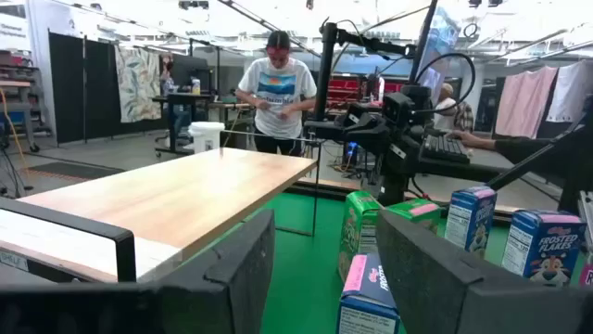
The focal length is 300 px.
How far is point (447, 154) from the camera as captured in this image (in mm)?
1055

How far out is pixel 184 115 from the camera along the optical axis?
4.389 meters

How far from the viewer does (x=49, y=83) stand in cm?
427.5

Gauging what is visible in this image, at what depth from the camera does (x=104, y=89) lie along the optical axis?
4.830 metres

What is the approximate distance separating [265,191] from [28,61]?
559.6cm

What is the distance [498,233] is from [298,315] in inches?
19.88

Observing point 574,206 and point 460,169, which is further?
point 460,169

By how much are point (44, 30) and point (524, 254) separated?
572.2 cm

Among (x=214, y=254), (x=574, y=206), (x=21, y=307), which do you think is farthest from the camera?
(x=574, y=206)

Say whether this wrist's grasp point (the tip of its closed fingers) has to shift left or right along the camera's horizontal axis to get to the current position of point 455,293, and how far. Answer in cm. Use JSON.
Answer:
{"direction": "right", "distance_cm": 2.2}

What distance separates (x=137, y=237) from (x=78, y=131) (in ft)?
18.320

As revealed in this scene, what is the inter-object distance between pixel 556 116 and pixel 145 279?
19.874 feet

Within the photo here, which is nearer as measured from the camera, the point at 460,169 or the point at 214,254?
the point at 214,254

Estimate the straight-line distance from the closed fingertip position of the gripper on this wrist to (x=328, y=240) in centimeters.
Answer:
45.8

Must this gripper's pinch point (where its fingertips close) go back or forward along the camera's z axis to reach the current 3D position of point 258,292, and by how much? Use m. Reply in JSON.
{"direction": "back", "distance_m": 0.030}

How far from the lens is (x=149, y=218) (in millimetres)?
256

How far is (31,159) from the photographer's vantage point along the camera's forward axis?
367.7 centimetres

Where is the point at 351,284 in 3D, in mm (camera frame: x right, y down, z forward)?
(42, 91, 239)

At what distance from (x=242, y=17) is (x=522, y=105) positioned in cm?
510.9

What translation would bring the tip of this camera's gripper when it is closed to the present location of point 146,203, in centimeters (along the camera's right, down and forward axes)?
(-15.7, 1.4, 17.9)

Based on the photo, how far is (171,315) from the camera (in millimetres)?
38

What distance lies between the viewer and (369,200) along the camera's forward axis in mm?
398

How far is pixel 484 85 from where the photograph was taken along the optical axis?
17.943ft

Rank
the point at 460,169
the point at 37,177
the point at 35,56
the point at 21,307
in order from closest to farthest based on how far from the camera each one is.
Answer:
the point at 21,307 < the point at 460,169 < the point at 37,177 < the point at 35,56

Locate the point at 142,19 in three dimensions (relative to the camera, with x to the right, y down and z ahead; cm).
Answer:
(-256.9, -246.4, 486.5)

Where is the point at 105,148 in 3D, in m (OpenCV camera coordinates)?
(-2.902, -0.311, 4.453)

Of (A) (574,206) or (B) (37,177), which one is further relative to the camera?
(B) (37,177)
